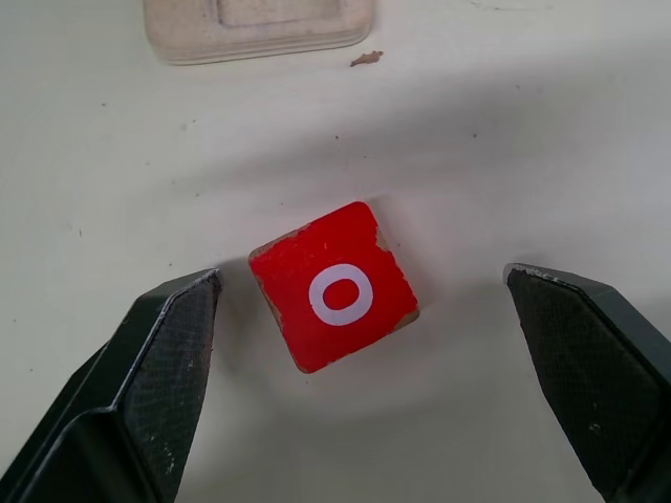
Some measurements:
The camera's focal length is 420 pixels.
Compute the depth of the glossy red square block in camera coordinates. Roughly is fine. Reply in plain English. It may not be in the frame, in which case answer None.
From the lens, the glossy red square block is about 10 cm away.
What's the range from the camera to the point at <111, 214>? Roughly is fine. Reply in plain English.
The estimated depth of the point at <111, 214> from the camera is 11 cm.
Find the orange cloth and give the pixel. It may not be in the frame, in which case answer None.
None
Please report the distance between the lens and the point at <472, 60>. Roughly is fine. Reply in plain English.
In this image, the depth of the point at <472, 60> is roughly 12 cm.
